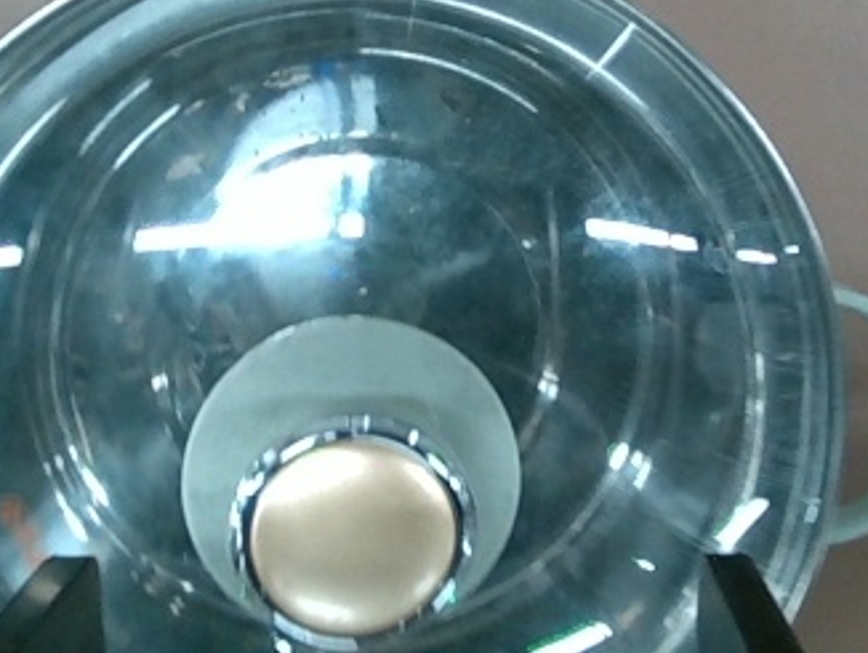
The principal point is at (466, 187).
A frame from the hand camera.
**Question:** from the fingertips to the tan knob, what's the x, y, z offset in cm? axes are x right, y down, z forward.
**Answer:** [-1.1, 0.0, 3.0]

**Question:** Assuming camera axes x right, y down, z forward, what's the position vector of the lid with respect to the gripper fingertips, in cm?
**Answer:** [-2.2, -3.9, 9.1]

